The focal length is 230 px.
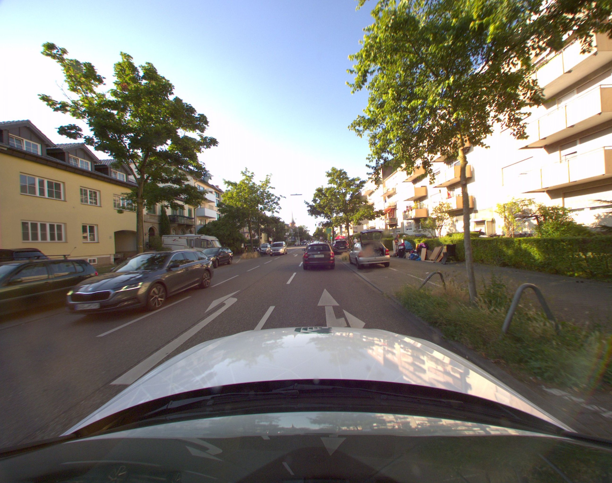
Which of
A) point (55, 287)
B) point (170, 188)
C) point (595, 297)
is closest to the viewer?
point (595, 297)

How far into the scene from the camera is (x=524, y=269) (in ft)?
25.5

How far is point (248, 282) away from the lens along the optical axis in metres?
8.89

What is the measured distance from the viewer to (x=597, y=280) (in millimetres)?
5779

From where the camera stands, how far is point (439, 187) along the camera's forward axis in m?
25.9

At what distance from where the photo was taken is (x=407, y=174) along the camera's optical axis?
5.38 meters

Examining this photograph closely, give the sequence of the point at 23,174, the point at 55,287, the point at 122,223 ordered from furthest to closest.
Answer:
the point at 122,223 > the point at 23,174 > the point at 55,287

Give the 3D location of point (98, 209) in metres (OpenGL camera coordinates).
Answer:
(-18.25, 2.62, -19.71)

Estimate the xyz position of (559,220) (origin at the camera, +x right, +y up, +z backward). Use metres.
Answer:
(12.40, 0.98, -11.38)

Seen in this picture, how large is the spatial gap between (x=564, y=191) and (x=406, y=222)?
2253cm

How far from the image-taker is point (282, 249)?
28.5m

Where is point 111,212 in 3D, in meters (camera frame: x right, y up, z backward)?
(-18.16, 2.51, -20.89)

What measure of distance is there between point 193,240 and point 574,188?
3109cm

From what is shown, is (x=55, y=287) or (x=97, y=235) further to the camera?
(x=97, y=235)

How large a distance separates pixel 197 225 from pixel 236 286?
3250 cm

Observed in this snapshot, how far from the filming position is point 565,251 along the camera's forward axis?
6404 mm

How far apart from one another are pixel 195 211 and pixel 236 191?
54.5 ft

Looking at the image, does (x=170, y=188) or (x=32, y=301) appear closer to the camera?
(x=32, y=301)

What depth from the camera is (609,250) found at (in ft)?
18.1

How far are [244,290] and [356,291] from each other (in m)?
3.50

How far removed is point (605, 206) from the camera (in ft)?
17.9

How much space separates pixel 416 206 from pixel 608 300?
25951 mm

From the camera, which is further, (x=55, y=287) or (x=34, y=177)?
(x=34, y=177)
